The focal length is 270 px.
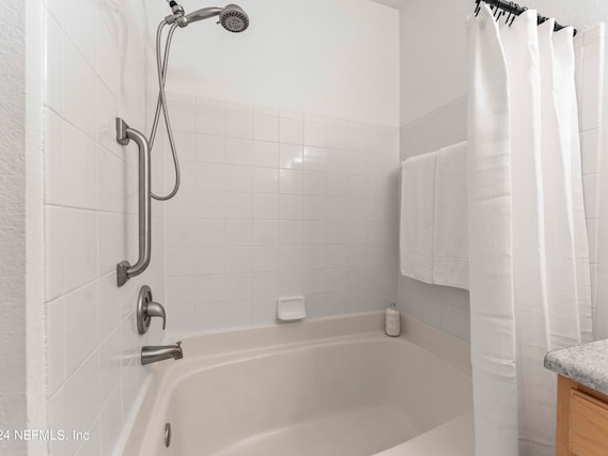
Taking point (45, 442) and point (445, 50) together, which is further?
point (445, 50)

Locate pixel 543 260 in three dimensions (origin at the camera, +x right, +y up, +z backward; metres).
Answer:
(0.64, -0.09, -0.69)

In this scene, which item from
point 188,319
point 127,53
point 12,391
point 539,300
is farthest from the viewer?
point 188,319

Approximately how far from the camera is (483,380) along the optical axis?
2.11 feet

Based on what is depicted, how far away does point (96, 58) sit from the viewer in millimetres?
603

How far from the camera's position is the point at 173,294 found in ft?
4.23

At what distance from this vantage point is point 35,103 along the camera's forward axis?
0.39m

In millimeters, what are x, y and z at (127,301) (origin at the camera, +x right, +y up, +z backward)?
(-513, -216, -796)

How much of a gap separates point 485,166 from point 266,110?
43.7 inches

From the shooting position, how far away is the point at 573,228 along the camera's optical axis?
733 millimetres

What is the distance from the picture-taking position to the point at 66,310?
46 centimetres

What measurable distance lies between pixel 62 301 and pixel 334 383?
4.36 ft

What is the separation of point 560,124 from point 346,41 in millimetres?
1253

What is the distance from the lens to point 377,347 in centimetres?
150

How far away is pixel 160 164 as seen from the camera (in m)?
1.28

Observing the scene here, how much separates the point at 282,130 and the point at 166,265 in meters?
0.90

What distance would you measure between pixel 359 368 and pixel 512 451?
2.99ft

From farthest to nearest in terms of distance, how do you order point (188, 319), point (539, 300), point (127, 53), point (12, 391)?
point (188, 319) > point (127, 53) > point (539, 300) > point (12, 391)

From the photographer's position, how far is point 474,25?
0.68 metres

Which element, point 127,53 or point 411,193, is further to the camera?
point 411,193

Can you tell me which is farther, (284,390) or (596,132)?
(284,390)

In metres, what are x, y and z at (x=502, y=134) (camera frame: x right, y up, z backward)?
(0.49, 0.23, -0.64)

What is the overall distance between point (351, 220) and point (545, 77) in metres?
1.00
